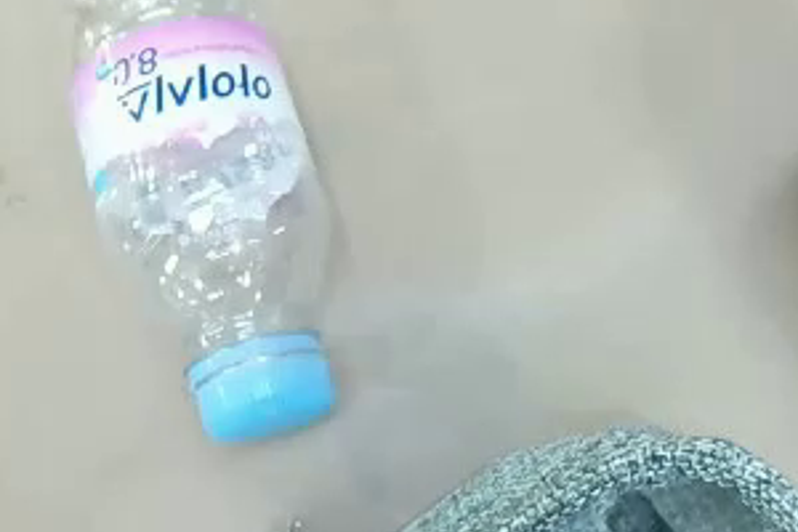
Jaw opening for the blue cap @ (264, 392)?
Around 3.2 centimetres

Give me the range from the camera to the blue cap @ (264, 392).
Around 21.9 centimetres

